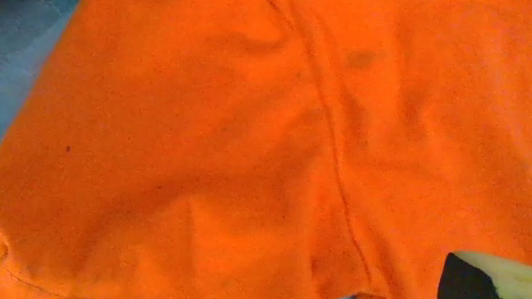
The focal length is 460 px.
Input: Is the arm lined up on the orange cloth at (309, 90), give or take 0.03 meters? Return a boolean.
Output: false
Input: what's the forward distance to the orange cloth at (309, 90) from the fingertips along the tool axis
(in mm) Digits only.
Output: 130
